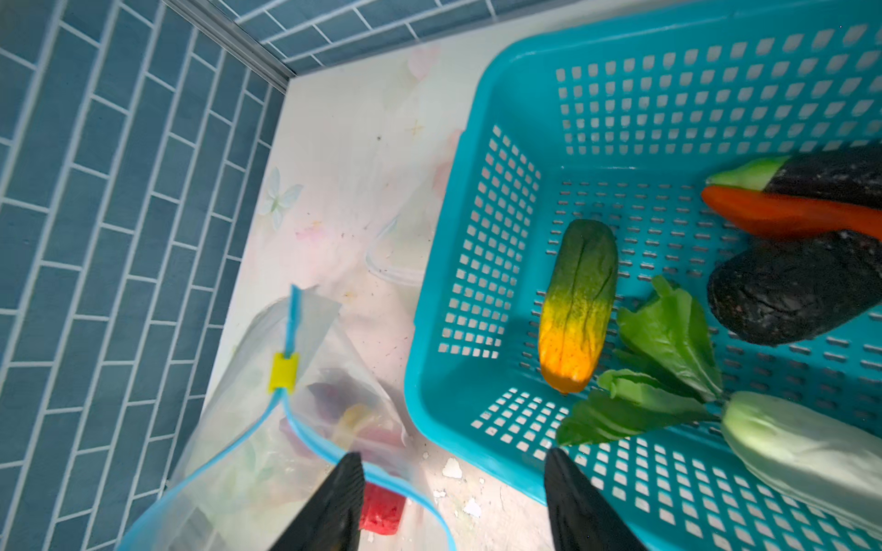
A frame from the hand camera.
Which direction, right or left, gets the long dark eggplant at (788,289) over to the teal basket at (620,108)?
left
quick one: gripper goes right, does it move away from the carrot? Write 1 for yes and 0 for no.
0
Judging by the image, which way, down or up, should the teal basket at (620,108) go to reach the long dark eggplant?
down
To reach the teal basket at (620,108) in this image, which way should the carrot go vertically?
up
